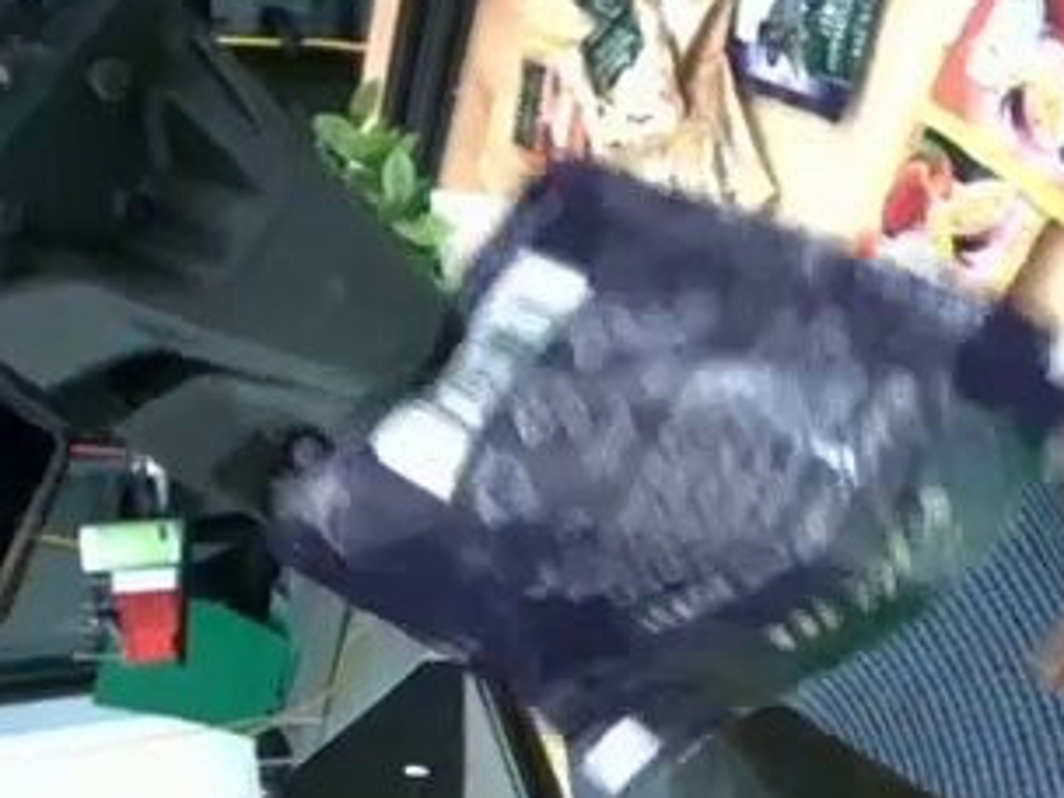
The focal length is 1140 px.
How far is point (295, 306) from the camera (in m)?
0.147
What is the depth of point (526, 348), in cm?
13.2
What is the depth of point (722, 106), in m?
0.413
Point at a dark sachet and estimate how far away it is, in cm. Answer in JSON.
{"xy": [715, 449], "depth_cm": 11.7}
